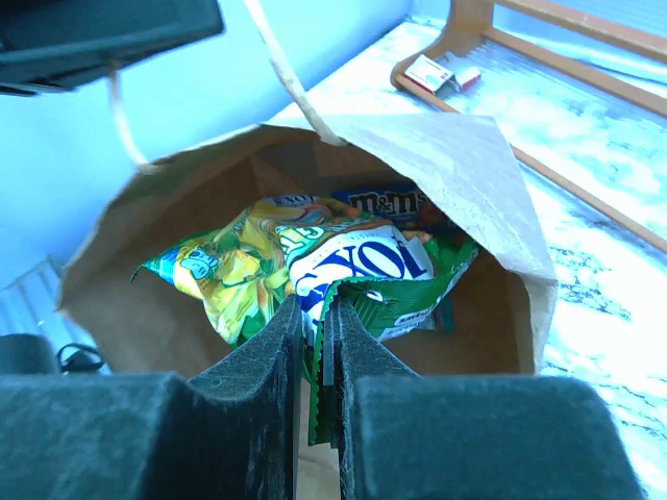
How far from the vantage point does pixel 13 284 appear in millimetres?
550

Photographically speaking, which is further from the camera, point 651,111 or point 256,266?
point 651,111

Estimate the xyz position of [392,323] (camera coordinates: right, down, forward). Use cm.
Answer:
(2.0, 2.5, 14.5)

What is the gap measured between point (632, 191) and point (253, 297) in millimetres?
455

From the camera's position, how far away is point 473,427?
31mm

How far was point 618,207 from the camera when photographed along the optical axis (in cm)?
42.4

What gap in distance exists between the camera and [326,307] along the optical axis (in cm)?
12.2

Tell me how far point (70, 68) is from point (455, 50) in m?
0.602

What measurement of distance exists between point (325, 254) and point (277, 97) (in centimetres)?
60.9

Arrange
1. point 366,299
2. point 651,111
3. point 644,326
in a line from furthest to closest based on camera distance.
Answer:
1. point 651,111
2. point 644,326
3. point 366,299

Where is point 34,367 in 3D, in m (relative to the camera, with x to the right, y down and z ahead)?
(-0.235, 0.090, 0.317)

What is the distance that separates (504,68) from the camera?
601 mm

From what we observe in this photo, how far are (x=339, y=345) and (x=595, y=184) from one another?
0.463m

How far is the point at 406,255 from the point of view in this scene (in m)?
0.146

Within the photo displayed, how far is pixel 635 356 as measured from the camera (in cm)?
33.9

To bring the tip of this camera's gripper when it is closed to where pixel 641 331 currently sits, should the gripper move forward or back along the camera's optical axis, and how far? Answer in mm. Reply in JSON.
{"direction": "forward", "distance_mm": 201}

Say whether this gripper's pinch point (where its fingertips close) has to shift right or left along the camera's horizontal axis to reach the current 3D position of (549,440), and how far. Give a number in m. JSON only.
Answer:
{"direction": "right", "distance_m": 0.023}

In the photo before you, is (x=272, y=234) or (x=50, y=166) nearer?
(x=272, y=234)

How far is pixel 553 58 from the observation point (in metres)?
0.552

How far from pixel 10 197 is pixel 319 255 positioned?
1.780 feet

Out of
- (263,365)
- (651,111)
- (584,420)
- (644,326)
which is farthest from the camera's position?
(651,111)

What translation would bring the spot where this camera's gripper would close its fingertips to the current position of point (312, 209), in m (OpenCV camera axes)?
(-0.003, -0.036, 0.022)

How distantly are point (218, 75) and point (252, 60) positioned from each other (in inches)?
2.38

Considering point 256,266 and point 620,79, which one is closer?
point 256,266

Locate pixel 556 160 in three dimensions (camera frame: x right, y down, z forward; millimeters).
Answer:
(259, -107, 479)

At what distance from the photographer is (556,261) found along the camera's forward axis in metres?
0.405

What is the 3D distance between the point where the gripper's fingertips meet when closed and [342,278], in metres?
0.024
